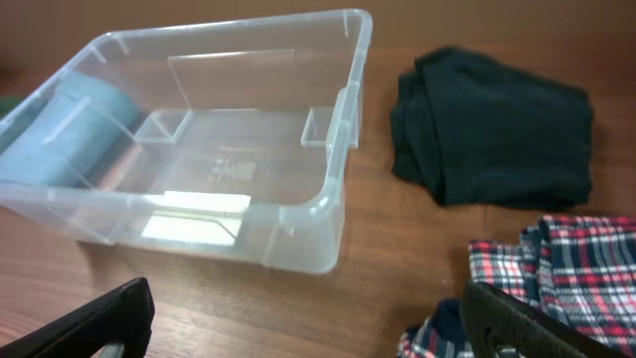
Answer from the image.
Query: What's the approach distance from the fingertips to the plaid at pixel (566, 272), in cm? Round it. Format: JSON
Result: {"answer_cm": 12}
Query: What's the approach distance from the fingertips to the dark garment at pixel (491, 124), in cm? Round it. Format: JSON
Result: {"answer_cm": 26}
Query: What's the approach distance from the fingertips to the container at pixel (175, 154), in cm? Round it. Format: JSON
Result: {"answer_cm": 36}
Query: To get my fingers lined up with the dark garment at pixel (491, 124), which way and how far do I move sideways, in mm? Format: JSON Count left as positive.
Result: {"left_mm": -182}
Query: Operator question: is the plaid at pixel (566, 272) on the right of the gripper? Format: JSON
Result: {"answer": true}
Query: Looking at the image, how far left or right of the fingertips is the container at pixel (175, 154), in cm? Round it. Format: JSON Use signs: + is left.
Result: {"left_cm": 20}
